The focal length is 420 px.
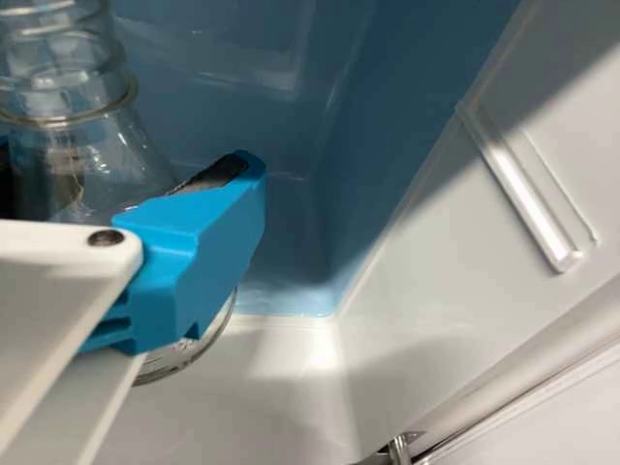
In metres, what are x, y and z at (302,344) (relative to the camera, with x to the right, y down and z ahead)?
(-0.002, 0.066, 0.250)

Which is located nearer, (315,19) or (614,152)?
(614,152)

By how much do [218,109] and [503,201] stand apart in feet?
0.697

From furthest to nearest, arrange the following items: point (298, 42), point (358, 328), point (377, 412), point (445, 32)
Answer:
point (298, 42), point (358, 328), point (377, 412), point (445, 32)

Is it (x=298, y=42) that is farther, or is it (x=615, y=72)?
(x=298, y=42)

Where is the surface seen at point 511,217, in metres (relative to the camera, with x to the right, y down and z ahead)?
(0.061, -0.005, 0.125)

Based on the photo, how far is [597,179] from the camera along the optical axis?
10.1 cm

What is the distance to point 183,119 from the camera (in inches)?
11.45

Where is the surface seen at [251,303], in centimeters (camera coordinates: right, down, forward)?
(-3.4, 4.3, 26.0)

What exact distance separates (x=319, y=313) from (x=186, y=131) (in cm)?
15.7

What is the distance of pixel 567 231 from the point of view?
107 millimetres

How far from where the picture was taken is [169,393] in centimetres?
21.5

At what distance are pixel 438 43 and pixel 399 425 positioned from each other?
16.1 cm

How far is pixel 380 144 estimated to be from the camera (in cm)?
22.3

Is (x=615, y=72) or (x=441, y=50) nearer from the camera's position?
(x=615, y=72)

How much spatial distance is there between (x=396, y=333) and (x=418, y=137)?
3.43 inches

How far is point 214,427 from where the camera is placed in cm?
21.0

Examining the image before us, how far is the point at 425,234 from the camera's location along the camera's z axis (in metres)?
0.171

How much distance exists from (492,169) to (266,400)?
16.3 cm

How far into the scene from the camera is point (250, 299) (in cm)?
26.1

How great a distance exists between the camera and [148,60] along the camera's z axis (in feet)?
0.839

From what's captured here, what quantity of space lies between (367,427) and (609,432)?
0.115m

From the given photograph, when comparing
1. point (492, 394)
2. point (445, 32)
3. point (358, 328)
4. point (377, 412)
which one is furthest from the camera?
point (358, 328)
